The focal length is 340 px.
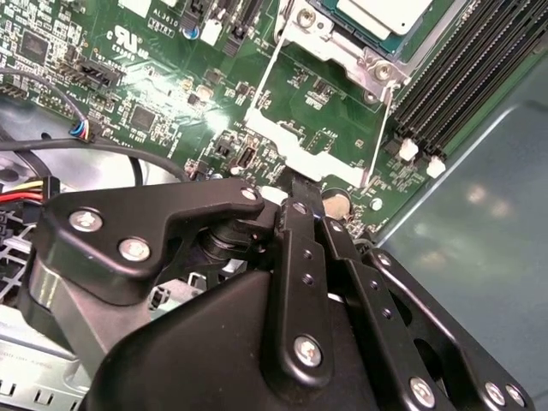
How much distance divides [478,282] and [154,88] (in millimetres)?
214

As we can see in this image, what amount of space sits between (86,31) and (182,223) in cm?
13.1

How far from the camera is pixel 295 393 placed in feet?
0.193

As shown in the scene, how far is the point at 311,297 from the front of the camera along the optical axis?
0.259 ft

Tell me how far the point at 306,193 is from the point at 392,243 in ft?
0.314

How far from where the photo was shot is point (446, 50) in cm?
16.7

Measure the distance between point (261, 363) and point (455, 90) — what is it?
0.575 feet

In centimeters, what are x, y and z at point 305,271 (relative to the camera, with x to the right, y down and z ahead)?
(0.8, 1.8, 8.7)

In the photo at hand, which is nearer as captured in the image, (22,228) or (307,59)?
(307,59)

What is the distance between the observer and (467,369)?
3.37 inches

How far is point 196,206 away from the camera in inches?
3.71

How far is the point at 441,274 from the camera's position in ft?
0.648

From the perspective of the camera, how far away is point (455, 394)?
8.5 cm

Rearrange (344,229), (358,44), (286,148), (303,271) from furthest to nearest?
(286,148) → (358,44) → (344,229) → (303,271)

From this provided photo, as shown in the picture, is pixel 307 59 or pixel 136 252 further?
pixel 307 59

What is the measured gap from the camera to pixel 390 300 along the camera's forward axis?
3.63 inches

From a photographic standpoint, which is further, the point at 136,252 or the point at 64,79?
the point at 64,79

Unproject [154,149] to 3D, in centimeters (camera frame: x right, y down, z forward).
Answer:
(-6.8, -3.1, 19.4)

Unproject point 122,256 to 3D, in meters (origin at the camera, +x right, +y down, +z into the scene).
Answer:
(-0.030, 0.010, 0.067)

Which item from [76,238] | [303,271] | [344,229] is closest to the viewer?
[76,238]

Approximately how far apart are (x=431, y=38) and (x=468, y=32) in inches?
0.69

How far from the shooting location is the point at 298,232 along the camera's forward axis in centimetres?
10.9
